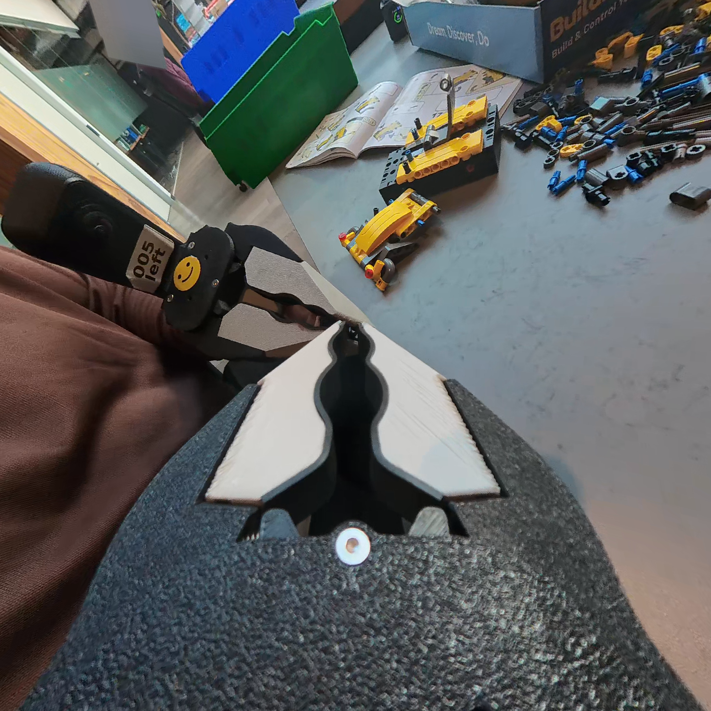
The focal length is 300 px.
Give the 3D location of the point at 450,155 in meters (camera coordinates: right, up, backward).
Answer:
(0.078, 0.164, -0.244)

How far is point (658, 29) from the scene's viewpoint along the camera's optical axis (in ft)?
0.750

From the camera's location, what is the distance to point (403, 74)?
17.45 inches

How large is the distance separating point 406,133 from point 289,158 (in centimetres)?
28.5

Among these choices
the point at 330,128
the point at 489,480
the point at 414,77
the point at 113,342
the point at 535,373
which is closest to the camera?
the point at 489,480

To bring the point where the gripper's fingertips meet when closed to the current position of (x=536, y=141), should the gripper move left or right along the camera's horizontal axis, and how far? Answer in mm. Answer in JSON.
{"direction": "right", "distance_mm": 147}

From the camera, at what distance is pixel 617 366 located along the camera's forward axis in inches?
5.86

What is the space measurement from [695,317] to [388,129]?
36.5cm

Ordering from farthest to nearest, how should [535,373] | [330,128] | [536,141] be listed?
[330,128]
[536,141]
[535,373]

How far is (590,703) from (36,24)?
7357 millimetres

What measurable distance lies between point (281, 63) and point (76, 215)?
495 mm

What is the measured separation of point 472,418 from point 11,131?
1040mm

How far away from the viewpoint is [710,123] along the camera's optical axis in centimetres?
17.4

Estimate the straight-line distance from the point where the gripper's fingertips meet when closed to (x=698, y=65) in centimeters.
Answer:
28.5

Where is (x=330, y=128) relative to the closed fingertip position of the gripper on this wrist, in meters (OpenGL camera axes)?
(-0.039, 0.352, -0.328)

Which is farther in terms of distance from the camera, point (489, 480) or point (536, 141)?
point (536, 141)

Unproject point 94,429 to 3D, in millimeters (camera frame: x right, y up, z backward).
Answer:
(-208, -59, -239)

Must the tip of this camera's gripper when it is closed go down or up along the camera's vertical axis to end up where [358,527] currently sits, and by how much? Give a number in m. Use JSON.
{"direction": "down", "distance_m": 0.047}

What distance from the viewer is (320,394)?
9.2 centimetres

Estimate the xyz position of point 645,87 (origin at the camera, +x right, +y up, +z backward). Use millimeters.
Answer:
(206, 190, -212)

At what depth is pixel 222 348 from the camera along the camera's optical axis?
190mm

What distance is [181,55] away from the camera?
3275 mm

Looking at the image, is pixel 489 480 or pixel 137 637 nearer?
pixel 137 637

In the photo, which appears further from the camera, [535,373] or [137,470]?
[137,470]

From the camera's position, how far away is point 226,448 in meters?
0.074

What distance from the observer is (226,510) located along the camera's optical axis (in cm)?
6.1

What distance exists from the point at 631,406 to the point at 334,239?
29.8 centimetres
